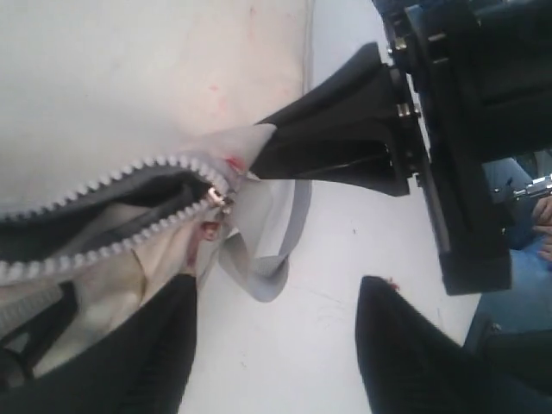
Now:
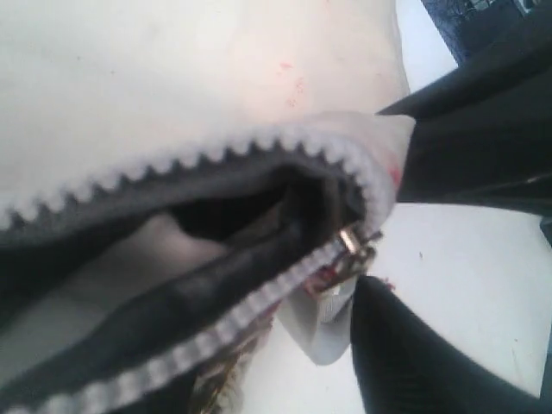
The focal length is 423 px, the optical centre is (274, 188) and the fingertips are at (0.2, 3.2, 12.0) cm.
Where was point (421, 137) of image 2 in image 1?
[281, 136]
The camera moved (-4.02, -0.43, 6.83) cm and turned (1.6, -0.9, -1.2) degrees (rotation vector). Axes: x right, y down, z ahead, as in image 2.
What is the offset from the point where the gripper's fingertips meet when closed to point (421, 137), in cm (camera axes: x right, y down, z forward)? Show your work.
In image 1: (281, 136)
Lens distortion: small
Without the rotation = (281, 136) rotated by (-1.6, 0.9, 1.2) degrees = (289, 148)
Disparity in x = 289 - 421 = -132 px
Pixels from centre = 289 - 274 = 15 px
Depth = (focal length * move right - pixels from centre * move ahead) / disparity = (423 * (-4.02) - 15 * 6.83) / (-132) = (-1700.46 - 102.45) / (-132) = -1802.91 / (-132) = 13.7 cm
Right of the camera = (x - centre x) * depth / focal length = (421 - 274) * 13.7 / 423 = 4.8 cm
Down from the camera = (y - centre y) * depth / focal length = (137 - 188) * 13.7 / 423 = -1.7 cm
Offset = (right, down, depth) - fingertips = (4.8, -1.7, 13.7) - (0.2, 3.2, 12.0) = (4.6, -4.9, 1.7) cm
Between the fingers? no
